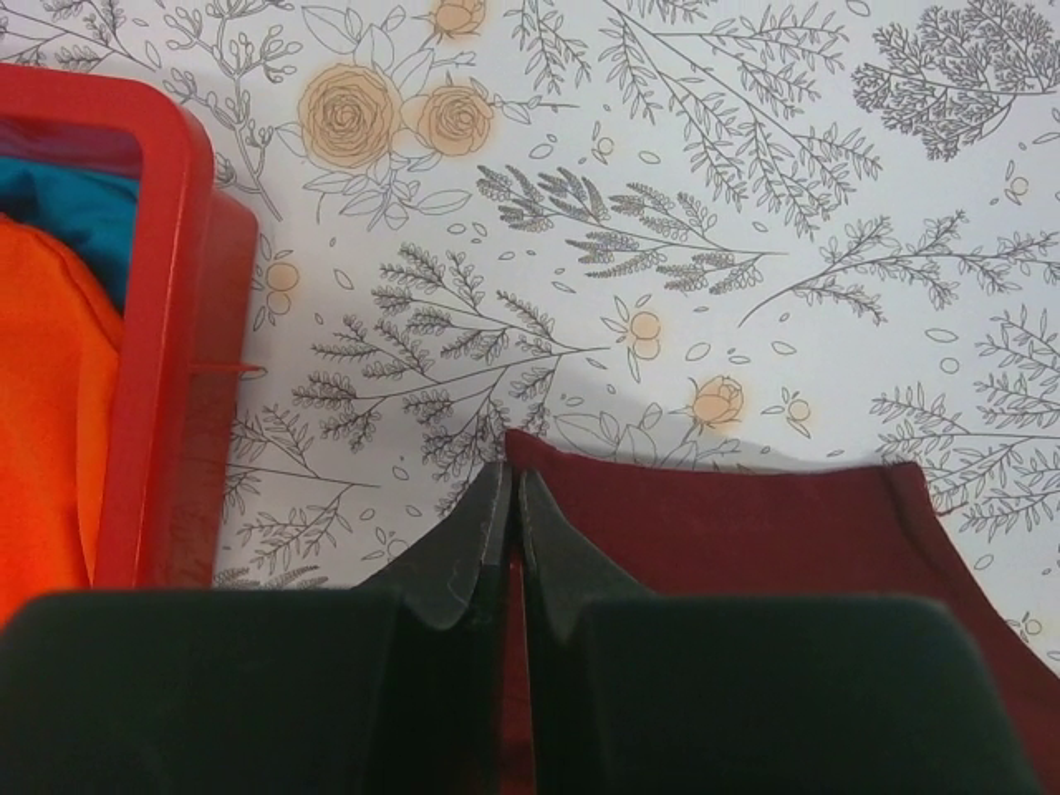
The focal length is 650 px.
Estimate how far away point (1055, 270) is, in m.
0.226
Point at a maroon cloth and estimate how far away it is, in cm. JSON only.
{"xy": [852, 530], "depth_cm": 23.0}
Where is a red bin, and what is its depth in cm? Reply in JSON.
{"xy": [111, 125], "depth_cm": 16.9}
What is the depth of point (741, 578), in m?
0.230
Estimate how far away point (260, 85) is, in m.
0.245
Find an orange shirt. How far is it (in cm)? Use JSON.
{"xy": [60, 327], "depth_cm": 20.1}
